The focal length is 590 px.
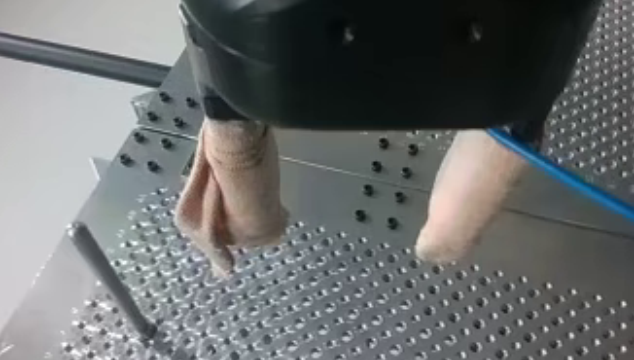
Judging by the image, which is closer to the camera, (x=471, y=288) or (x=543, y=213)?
(x=471, y=288)

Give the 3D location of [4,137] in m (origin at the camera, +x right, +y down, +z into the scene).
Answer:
(-0.762, -0.104, 1.461)

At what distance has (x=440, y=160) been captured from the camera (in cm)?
58.3

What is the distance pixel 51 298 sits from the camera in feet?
1.646

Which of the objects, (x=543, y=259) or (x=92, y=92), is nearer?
(x=543, y=259)

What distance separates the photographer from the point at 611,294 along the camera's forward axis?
48.6 cm

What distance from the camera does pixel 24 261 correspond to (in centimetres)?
124.1

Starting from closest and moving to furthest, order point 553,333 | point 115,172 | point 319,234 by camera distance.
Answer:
point 553,333 → point 319,234 → point 115,172

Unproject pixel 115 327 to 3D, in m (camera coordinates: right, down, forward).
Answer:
(-0.164, 0.120, 0.484)

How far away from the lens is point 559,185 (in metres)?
0.549

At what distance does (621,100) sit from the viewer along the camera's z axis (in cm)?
62.7

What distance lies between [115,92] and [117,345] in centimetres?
120.5

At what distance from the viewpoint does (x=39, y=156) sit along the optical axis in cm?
141.8

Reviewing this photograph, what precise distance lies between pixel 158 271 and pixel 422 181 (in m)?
0.257

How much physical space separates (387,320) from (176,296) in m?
0.179

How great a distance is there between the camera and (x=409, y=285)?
506 mm

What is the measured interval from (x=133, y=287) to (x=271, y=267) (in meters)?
0.118
